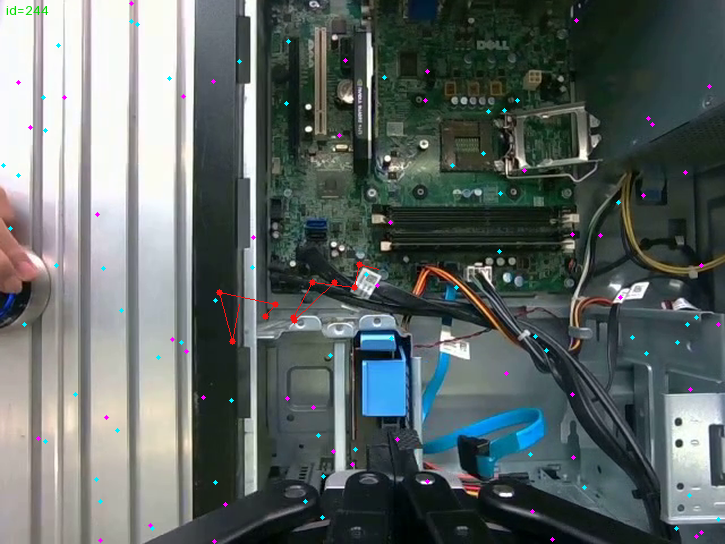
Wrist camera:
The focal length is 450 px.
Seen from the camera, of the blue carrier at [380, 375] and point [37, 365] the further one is point [37, 365].
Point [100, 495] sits 36.3 centimeters from the camera.
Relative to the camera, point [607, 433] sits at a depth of 24.9 centimeters.
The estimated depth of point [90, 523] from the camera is 36.2 centimeters.
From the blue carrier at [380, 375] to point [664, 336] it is 17.3 centimeters.
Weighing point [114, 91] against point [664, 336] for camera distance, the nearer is point [664, 336].
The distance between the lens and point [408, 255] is 35.4 centimeters.
